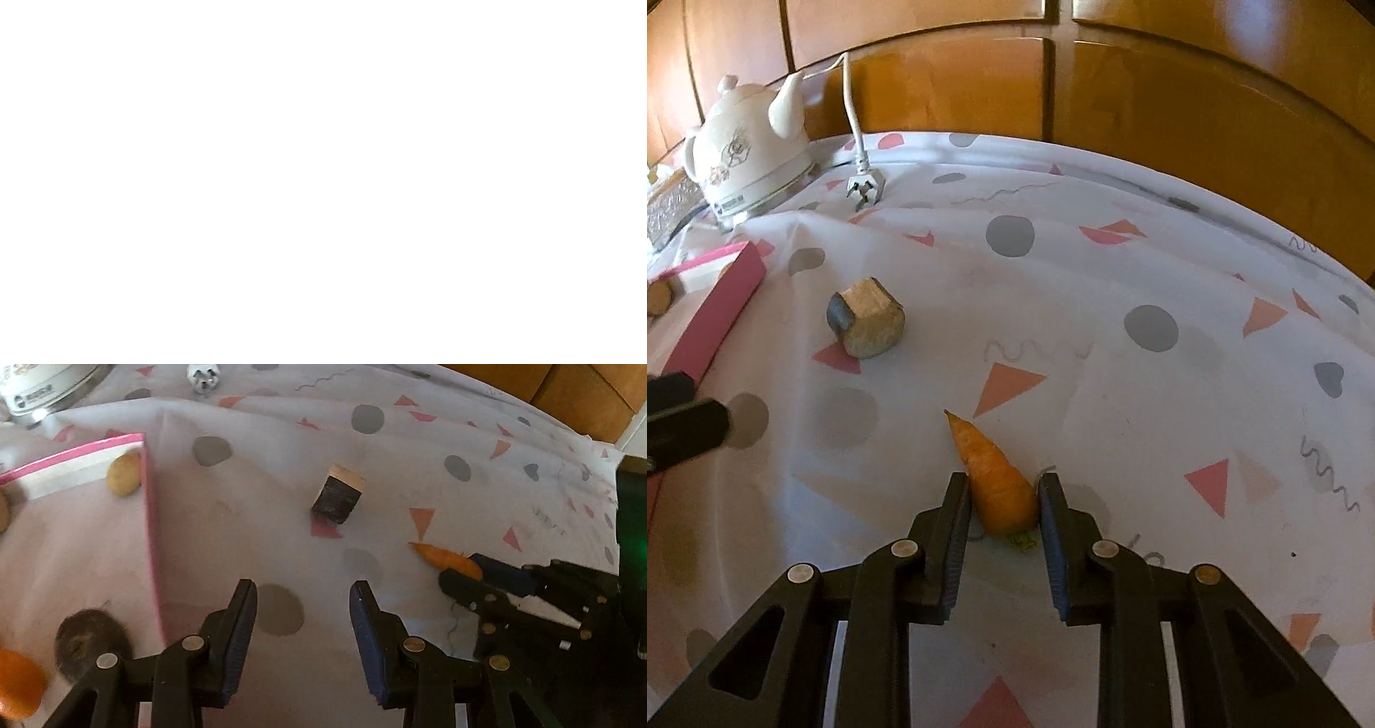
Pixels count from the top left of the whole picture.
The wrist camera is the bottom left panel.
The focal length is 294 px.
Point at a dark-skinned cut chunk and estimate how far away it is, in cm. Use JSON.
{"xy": [337, 495], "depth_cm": 17.9}
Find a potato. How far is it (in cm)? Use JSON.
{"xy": [124, 474], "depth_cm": 16.1}
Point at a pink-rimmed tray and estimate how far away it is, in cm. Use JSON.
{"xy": [150, 521], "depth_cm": 14.3}
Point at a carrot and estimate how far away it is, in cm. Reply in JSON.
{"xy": [448, 556], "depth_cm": 17.9}
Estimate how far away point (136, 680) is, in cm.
6.2
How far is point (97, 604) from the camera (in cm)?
12.8
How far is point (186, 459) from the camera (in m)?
0.193
